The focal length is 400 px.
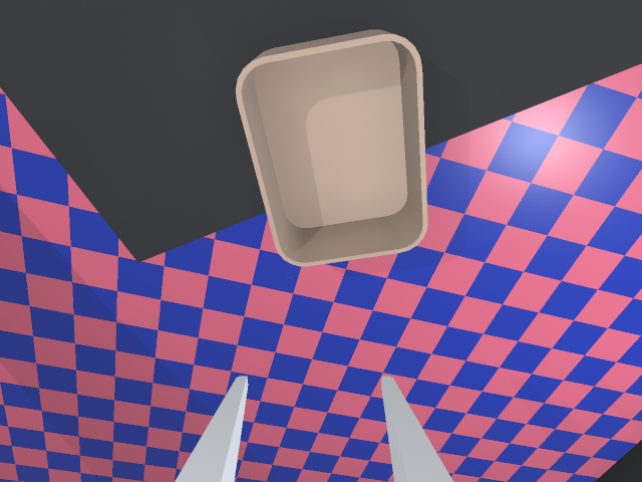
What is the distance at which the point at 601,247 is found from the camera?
371 mm

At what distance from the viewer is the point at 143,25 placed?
0.274 metres

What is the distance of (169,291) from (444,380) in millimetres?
322

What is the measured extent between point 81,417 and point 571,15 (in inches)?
24.93

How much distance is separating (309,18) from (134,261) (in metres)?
0.260

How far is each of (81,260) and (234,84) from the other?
22.2 cm

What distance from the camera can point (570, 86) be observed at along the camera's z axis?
298 millimetres

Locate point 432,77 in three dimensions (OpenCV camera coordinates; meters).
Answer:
(0.083, -0.121, 0.293)

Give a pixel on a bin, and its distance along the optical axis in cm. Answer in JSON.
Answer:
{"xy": [338, 146], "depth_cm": 31.5}

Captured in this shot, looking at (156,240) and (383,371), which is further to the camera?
(383,371)

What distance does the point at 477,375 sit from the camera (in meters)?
0.457

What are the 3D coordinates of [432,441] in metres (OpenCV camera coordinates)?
(0.147, 0.263, 0.520)

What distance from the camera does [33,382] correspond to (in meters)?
0.453

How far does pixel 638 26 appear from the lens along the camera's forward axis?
27.8 centimetres

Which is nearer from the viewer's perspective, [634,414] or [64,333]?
[64,333]

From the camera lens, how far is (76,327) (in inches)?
16.25

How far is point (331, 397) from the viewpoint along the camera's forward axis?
1.552 ft

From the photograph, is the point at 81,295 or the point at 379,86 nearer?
the point at 379,86
